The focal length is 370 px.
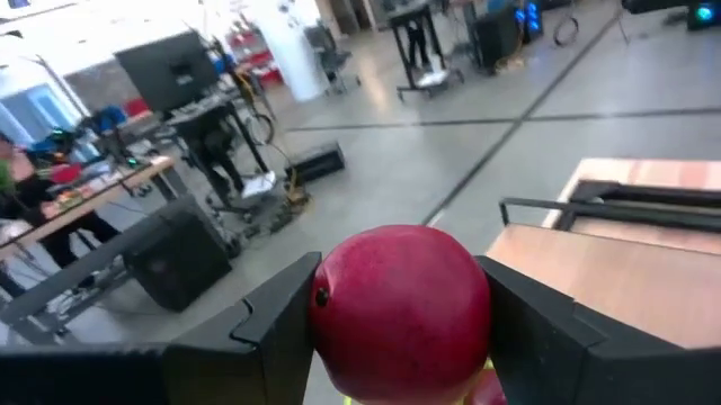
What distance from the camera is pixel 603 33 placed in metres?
3.83

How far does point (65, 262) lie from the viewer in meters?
2.50

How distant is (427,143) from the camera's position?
10.416ft

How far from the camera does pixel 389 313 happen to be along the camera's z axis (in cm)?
7.6

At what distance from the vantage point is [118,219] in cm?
299.9

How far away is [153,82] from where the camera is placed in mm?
2448

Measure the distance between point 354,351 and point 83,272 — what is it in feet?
9.08

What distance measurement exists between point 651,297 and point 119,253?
261.3 centimetres

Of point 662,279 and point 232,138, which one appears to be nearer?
point 662,279

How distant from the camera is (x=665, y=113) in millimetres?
2303

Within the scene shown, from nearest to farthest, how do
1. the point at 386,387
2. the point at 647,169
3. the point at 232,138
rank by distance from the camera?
the point at 386,387 → the point at 647,169 → the point at 232,138

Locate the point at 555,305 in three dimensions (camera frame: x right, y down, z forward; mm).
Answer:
(38, 20, 73)

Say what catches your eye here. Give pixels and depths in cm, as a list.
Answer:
- red round fruit (401, 295): 7.7 cm

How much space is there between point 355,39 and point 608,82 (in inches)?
180.88

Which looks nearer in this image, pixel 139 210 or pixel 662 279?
pixel 662 279

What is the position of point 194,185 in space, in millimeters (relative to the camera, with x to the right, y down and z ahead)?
(-1718, -216, 3685)

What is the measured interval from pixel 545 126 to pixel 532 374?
301.4cm

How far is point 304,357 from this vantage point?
8.5 cm
